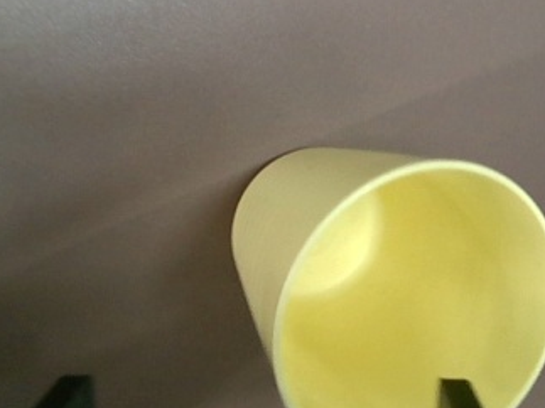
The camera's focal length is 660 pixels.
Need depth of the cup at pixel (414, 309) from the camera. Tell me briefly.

Somewhere near 20.9 centimeters.

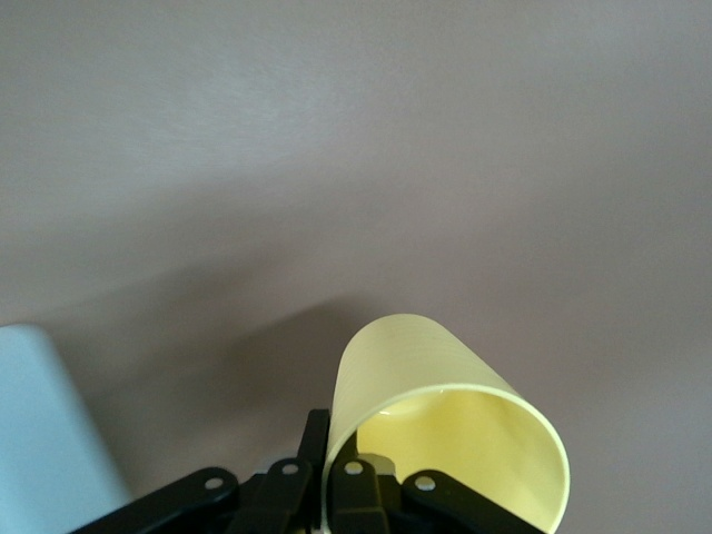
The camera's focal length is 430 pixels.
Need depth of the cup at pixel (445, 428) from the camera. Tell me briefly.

Somewhere near 19.4 centimeters.

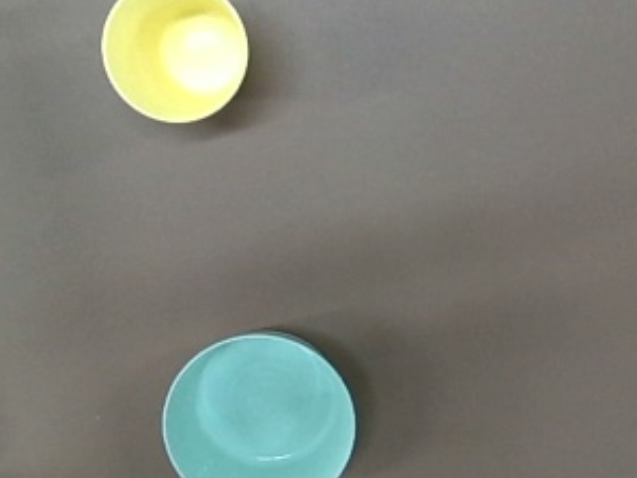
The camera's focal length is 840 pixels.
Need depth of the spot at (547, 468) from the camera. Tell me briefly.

Somewhere near 56.5 centimeters.

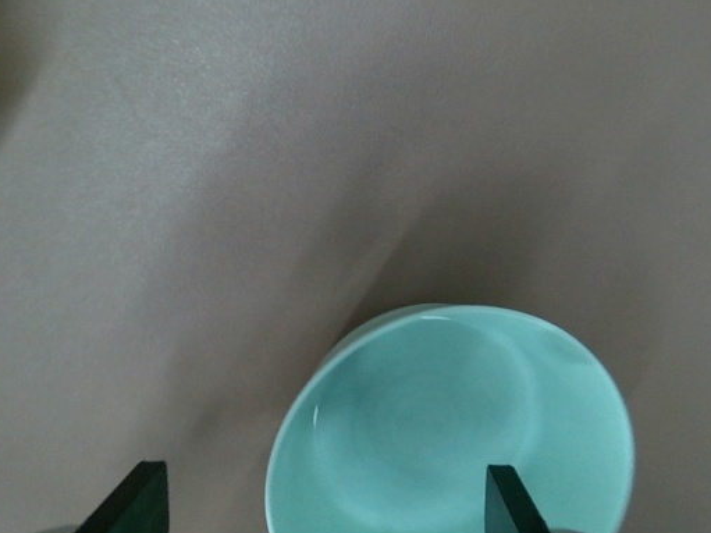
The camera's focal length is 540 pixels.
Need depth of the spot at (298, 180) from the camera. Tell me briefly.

Somewhere near 17.7 centimeters.

